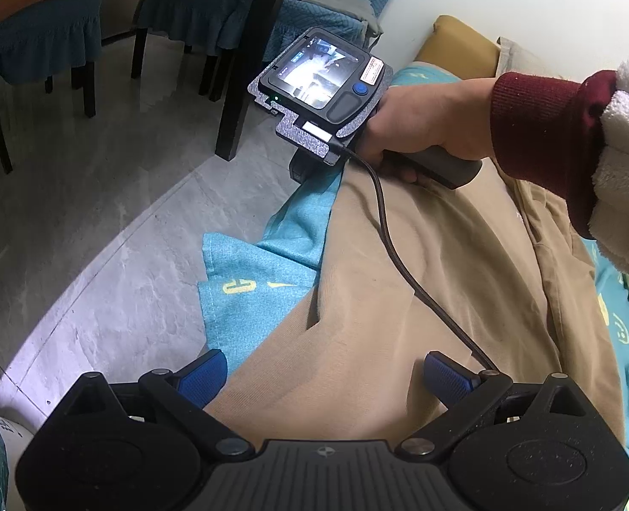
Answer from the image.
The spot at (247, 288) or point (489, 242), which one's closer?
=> the spot at (247, 288)
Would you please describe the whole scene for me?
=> A tan piece of fabric lies over a teal cloth with yellow markings, and a hand in a dark red cuff holds a device with a lit screen and a cable above it. Grey tiled flooring and chairs with blue fabric covers are visible at the upper left. Black gripper jaws with blue pads reach in from the bottom edge.
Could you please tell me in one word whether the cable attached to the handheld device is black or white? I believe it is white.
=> Black
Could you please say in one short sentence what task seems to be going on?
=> Someone seems to be handling a tan cloth item with a handheld gripper device.
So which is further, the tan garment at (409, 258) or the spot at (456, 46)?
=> the spot at (456, 46)
